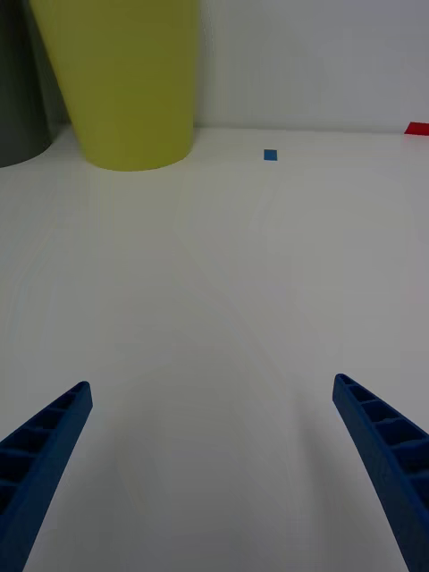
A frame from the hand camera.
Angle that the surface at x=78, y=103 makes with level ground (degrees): 85
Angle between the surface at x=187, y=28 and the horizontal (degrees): 82
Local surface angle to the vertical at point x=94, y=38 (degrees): 9
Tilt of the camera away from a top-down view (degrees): 48
